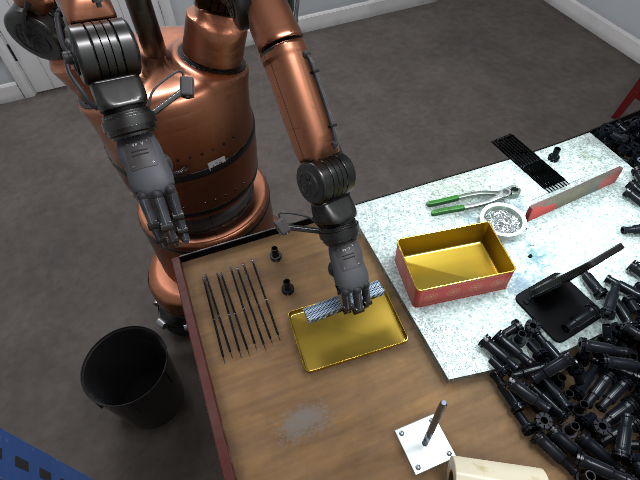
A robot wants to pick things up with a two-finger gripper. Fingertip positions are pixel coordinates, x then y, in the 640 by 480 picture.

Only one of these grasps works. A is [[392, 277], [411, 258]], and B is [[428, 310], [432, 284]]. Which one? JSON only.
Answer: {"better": "B", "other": "off_balance"}

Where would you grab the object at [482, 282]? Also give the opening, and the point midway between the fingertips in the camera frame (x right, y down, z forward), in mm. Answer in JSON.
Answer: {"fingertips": [[471, 276], [482, 298]], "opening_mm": 48, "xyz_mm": [277, 84, 841]}

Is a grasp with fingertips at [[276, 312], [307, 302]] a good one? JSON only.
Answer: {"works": false, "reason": "misses"}

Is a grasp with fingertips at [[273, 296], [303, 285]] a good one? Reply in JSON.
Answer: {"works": true}

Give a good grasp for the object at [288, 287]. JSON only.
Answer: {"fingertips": [[276, 291], [299, 287]]}

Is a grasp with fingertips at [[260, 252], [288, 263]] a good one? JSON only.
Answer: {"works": true}

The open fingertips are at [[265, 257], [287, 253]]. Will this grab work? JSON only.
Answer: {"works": true}

